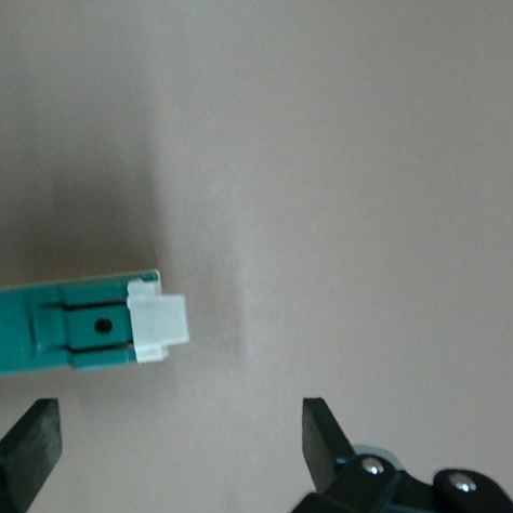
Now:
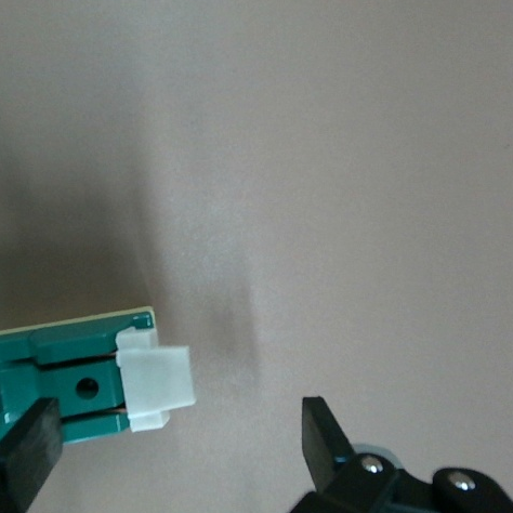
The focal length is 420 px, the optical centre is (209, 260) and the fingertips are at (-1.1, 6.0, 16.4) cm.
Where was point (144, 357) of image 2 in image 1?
[149, 302]
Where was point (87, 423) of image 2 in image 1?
[102, 354]
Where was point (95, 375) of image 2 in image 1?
[110, 316]
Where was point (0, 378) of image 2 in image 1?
[34, 317]
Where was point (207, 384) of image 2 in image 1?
[202, 338]
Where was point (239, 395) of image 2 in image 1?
[229, 349]
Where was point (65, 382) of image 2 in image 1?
[86, 321]
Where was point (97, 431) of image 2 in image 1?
[110, 361]
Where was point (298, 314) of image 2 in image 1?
[283, 283]
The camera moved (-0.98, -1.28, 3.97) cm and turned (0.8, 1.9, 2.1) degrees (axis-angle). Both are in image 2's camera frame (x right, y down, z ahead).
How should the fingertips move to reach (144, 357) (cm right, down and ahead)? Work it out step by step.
In image 1: (149, 302)
Lens distortion: small
Corrected for the turn = (149, 302) rotated by (-0.8, -1.9, -2.1) degrees = (136, 311)
Parallax in y = 311 - 357 = -46 px
Pixels from centre = 311 - 260 = 51 px
Depth = (focal length * move down - pixels from centre * move ahead) / parallax = (420 * (-1.28) - 51 * 3.97) / (-46) = (-537.6 - 202.47) / (-46) = -740.07 / (-46) = 16.1 cm
Right of the camera = (x - centre x) * depth / focal length = (144 - 209) * 16.1 / 420 = -2.5 cm
Down from the camera = (y - centre y) * depth / focal length = (357 - 260) * 16.1 / 420 = 3.7 cm
From the fingertips = (right, down, depth) - fingertips = (-2.5, 3.7, 16.1) - (-1.1, 6.0, 16.4) = (-1.4, -2.3, -0.3) cm
Between the fingers? no
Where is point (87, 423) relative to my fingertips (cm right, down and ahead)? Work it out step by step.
In image 1: (102, 354)
Lens distortion: small
Corrected for the turn = (102, 354) rotated by (-0.8, -1.9, -2.1) degrees = (90, 365)
Parallax in y = 365 - 423 = -58 px
Pixels from centre = 365 - 260 = 105 px
Depth = (focal length * move down - pixels from centre * move ahead) / parallax = (420 * (-1.28) - 105 * 3.97) / (-58) = (-537.6 - 416.85) / (-58) = -954.45 / (-58) = 16.5 cm
Right of the camera = (x - centre x) * depth / focal length = (87 - 209) * 16.5 / 420 = -4.8 cm
Down from the camera = (y - centre y) * depth / focal length = (423 - 260) * 16.5 / 420 = 6.4 cm
From the fingertips = (right, down, depth) - fingertips = (-4.8, 6.4, 16.5) - (-1.1, 6.0, 16.4) = (-3.7, 0.4, 0.1) cm
Between the fingers? maybe
